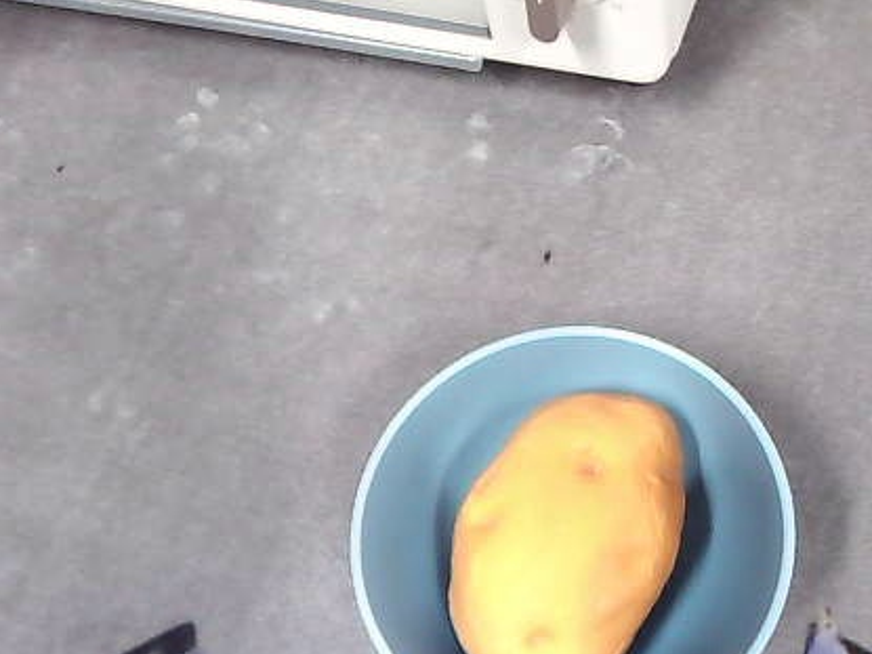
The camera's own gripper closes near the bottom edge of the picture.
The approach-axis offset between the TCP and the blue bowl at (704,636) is 13.1 centimetres.
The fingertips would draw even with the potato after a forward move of 12.0 centimetres.
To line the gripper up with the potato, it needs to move 1.8 centimetres to the right.
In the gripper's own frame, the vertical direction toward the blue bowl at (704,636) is down.
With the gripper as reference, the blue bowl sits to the right.
